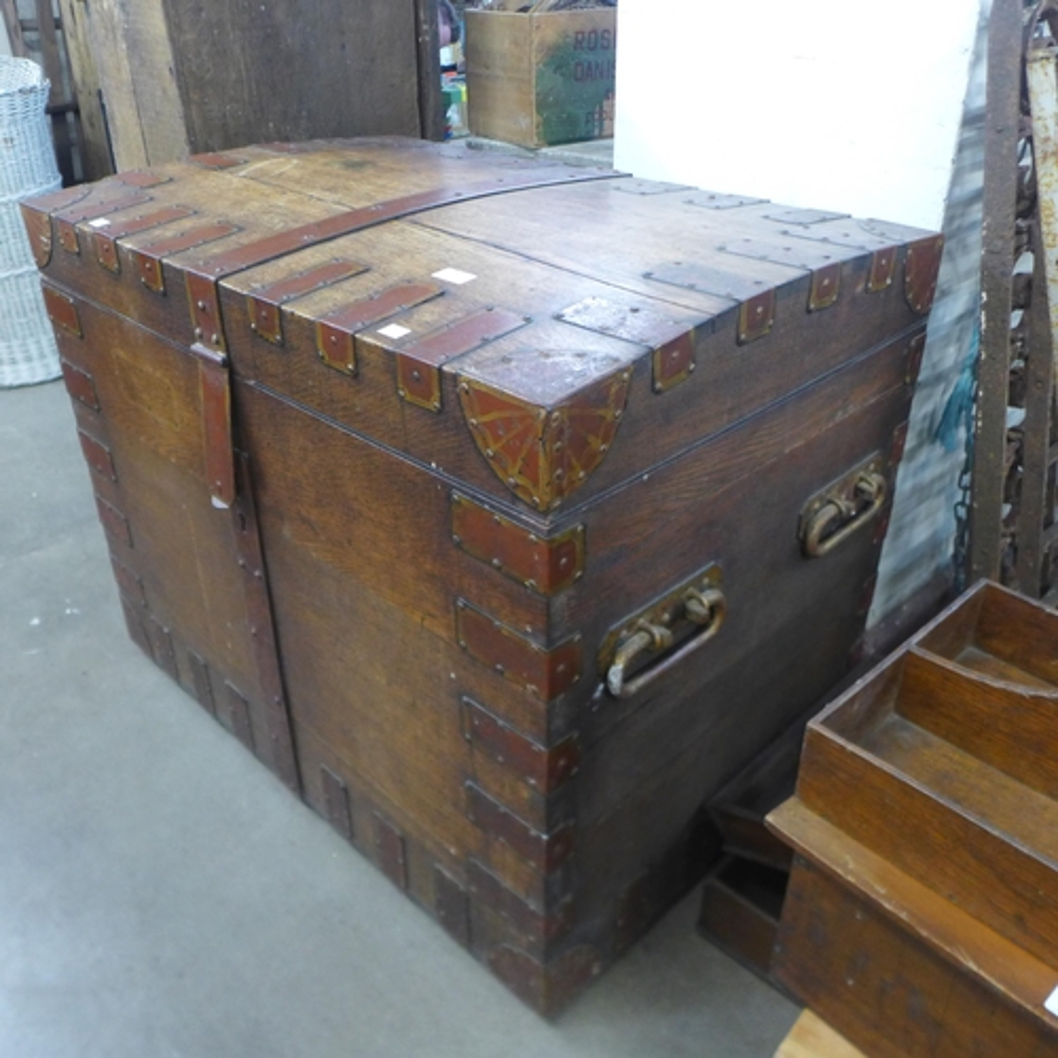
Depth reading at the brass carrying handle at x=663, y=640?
approx. 1.3 m
